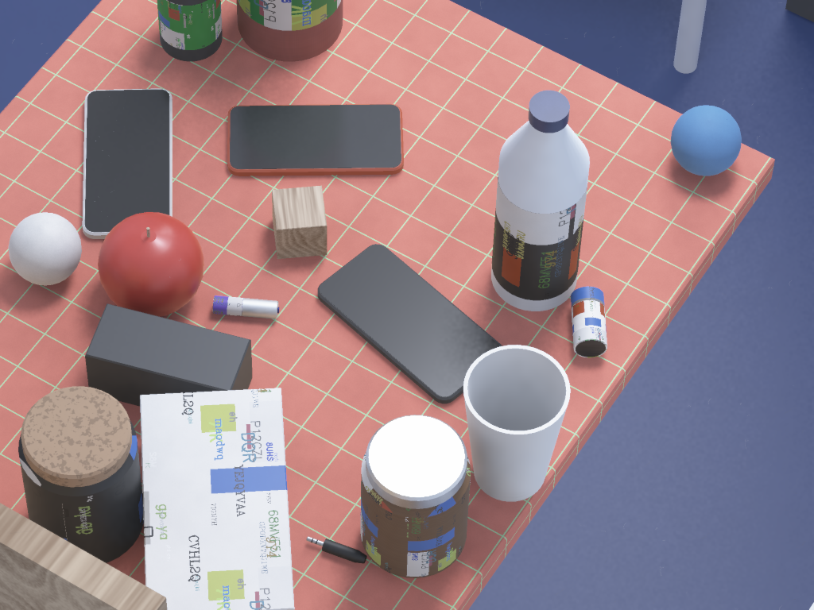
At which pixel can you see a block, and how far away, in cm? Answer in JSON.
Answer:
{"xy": [163, 357], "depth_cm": 235.8}

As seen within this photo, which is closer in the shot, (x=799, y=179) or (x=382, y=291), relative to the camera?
(x=382, y=291)

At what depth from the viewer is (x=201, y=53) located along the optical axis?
2.584 metres

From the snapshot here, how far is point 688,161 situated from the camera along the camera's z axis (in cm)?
250.1

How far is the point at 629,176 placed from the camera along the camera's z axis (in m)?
2.531

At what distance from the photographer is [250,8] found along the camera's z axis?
255.5 cm

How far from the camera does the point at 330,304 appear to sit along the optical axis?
244.5 centimetres

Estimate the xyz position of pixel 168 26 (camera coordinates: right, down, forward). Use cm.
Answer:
(-19.5, -22.8, 256.2)

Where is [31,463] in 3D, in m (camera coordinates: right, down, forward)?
(-0.266, 0.112, 2.224)

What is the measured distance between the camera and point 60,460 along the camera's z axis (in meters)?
2.220

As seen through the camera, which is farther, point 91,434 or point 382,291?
point 382,291

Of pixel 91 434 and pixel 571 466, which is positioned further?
pixel 571 466

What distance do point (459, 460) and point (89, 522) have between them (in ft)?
0.886

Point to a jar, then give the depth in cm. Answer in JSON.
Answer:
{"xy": [83, 470], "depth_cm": 221.5}

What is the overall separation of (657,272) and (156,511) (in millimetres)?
466

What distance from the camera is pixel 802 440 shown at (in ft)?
11.295

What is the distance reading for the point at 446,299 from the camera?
2.448m

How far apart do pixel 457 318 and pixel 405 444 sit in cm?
21.4

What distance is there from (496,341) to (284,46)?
0.329 meters
